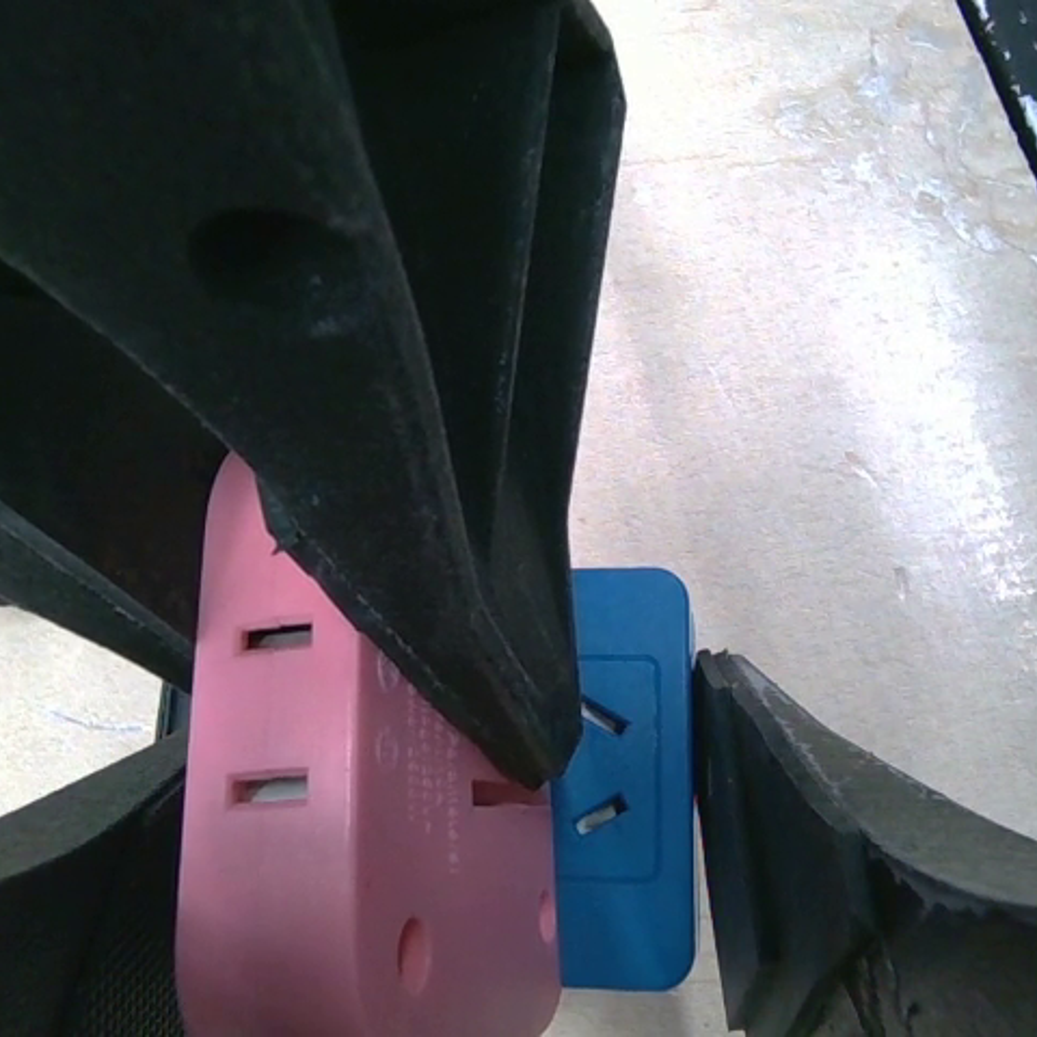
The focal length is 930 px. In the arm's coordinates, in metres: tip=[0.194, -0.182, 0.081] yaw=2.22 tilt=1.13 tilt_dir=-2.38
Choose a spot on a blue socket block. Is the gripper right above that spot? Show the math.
Blue socket block: pixel (623, 787)
Going straight down, the gripper lands at: (515, 678)
Error right in the image ≈ 0.019 m
Error up in the image ≈ -0.017 m
Image right, in the arm's axes = (cos(yaw), sin(yaw)) = (cos(2.22), sin(2.22)) = (-0.605, 0.797)
Image up, in the arm's axes = (-sin(yaw), cos(yaw)) = (-0.797, -0.605)
Move = error right × image right + error up × image up = 0.019 × (-0.605, 0.797) + (-0.017) × (-0.797, -0.605) = (0.002, 0.025) m
Goal = tip + move = (0.194, -0.182) + (0.002, 0.025) = (0.196, -0.157) m
Distance to move = √(0.002² + 0.025²) = 0.025 m
Lined up (within 0.02 m)? 0.025 ≥ 0.02, so no
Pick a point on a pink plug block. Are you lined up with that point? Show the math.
Pink plug block: pixel (370, 880)
Going straight down, the gripper lands at: (515, 678)
Error right in the image ≈ 0.008 m (measured parallel to the ground, though from here the point appears left of the landing spot)
Error up in the image ≈ -0.025 m
Image right, in the arm's axes = (cos(yaw), sin(yaw)) = (cos(2.22), sin(2.22)) = (-0.605, 0.797)
Image up, in the arm's axes = (-sin(yaw), cos(yaw)) = (-0.797, -0.605)
Move = error right × image right + error up × image up = 0.008 × (-0.605, 0.797) + (-0.025) × (-0.797, -0.605) = (0.015, 0.022) m
Goal = tip + move = (0.194, -0.182) + (0.015, 0.022) = (0.209, -0.160) m
Distance to move = √(0.015² + 0.022²) = 0.027 m
Lined up (within 0.02 m)? 0.027 ≥ 0.02, so no
